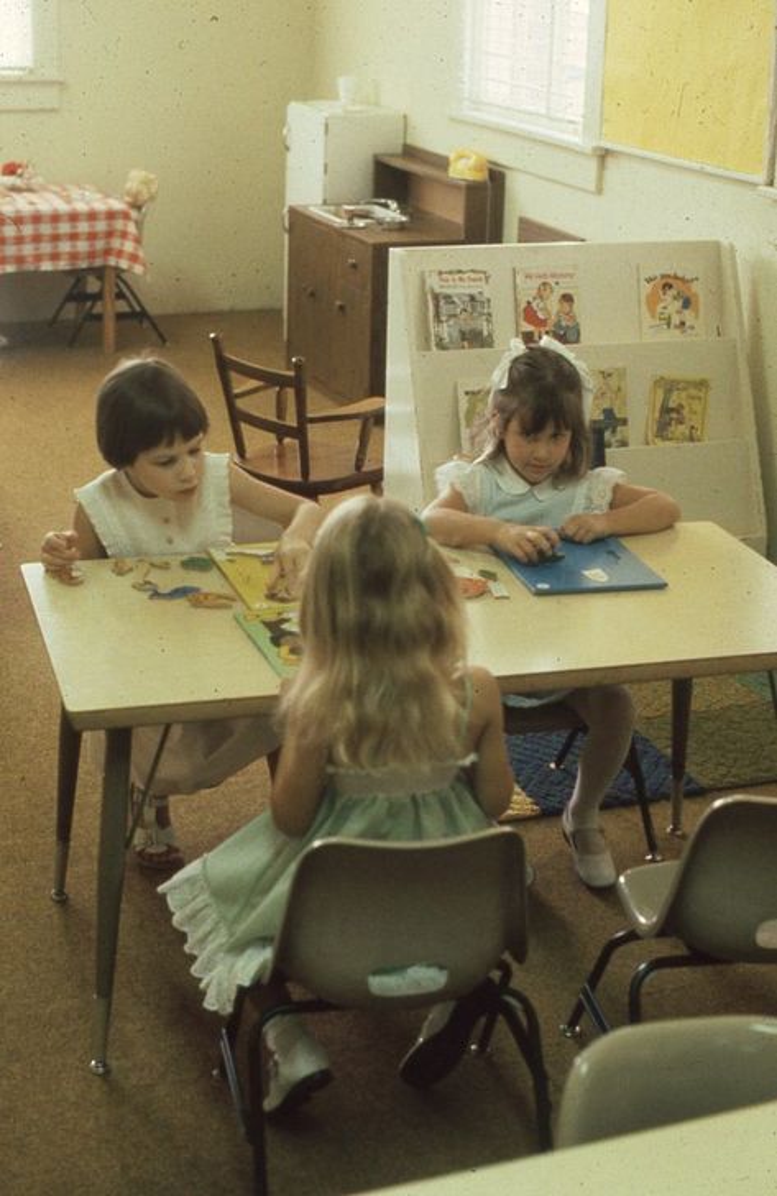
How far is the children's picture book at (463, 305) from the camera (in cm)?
404.3
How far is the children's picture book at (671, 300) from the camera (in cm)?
432.0
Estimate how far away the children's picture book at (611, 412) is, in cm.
424.2
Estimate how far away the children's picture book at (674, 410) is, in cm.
431.6
